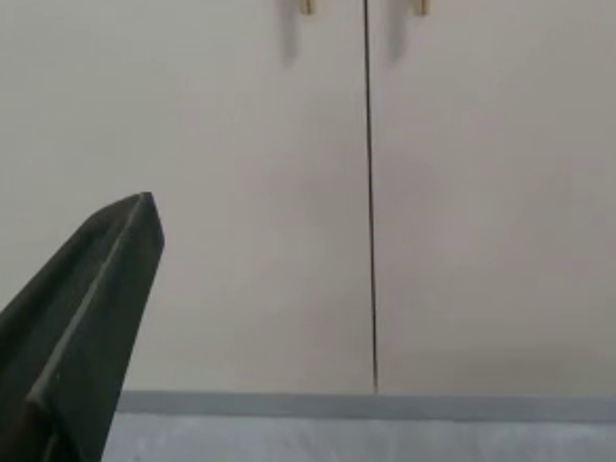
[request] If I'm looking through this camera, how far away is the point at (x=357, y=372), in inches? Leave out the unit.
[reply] 28.5
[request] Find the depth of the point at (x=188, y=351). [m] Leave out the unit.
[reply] 0.719
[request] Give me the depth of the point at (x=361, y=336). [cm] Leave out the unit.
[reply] 69.0
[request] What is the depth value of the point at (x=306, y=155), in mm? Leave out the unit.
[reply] 568
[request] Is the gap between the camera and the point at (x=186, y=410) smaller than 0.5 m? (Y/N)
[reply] N
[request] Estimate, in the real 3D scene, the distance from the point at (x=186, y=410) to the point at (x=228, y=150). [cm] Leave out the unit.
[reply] 43.1
